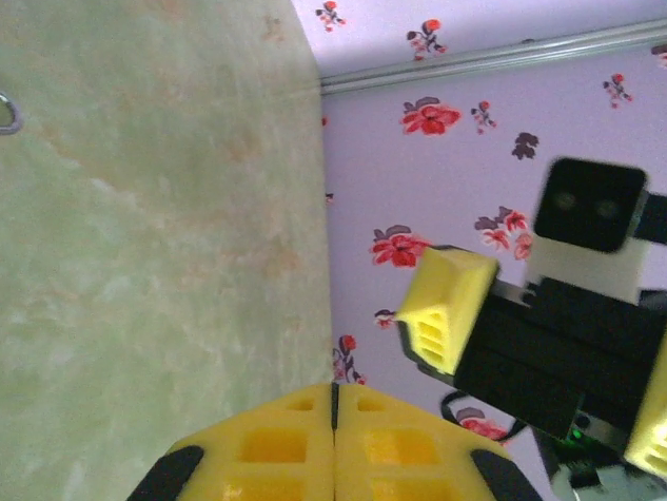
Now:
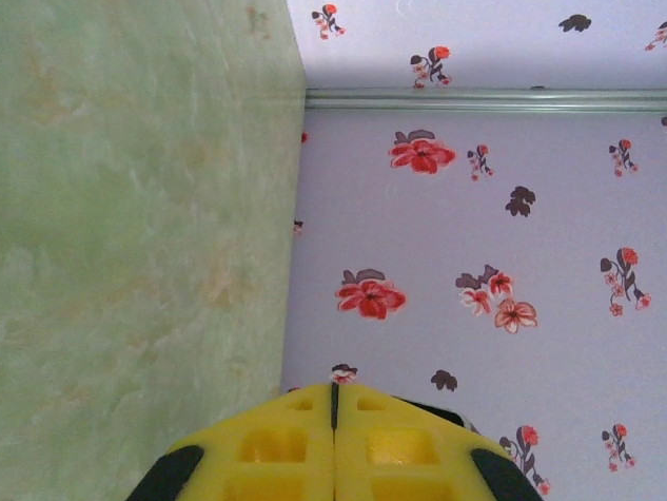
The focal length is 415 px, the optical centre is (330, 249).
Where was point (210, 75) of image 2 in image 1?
[246, 72]
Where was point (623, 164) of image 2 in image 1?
[618, 96]
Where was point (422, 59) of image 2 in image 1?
[416, 34]
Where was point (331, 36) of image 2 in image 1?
[335, 28]
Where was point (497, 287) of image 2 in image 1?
[513, 224]
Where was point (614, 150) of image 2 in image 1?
[608, 85]
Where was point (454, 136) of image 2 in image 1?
[457, 97]
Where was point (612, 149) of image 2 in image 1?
[606, 84]
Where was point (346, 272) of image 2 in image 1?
[376, 231]
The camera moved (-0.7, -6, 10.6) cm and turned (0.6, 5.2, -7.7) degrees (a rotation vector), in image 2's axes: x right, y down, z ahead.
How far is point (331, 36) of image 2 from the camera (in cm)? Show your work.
In image 1: (335, 28)
Lens distortion: small
With the camera's turn undone = (335, 28) rotated by (-0.6, -5.2, 7.7) degrees = (327, 34)
Disparity in x = 327 - 331 = -4 px, too small to triangulate
Depth by eye ≈ 63.2 cm
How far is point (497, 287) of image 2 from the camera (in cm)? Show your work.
In image 1: (513, 224)
Lens distortion: small
With the camera's turn undone = (513, 224) rotated by (-0.6, -5.2, 7.7) degrees = (471, 251)
Disparity in y = 251 - 287 = -36 px
Pixels from centre = 251 - 249 = 2 px
Depth = (focal length * move down - pixels from centre * move ahead) / disparity = (415 * (-6) - 2 * 10.6) / (-36) = (-2490 - 21.2) / (-36) = -2511.2 / (-36) = 69.8 cm
